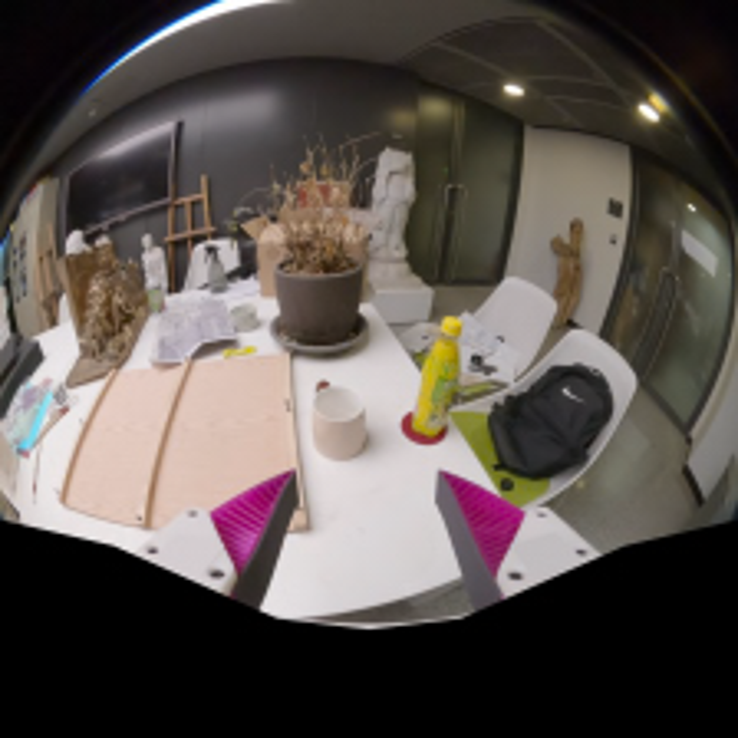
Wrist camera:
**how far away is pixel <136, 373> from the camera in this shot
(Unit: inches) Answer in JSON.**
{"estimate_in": 23.5}

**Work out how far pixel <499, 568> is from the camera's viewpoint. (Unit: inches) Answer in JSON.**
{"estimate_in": 2.7}

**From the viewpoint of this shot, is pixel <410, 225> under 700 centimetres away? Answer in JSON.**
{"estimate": true}

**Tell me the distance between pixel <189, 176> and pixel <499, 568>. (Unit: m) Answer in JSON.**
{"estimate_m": 2.940}

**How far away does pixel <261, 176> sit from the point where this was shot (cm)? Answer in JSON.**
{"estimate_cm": 201.4}

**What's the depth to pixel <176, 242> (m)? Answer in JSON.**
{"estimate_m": 2.058}

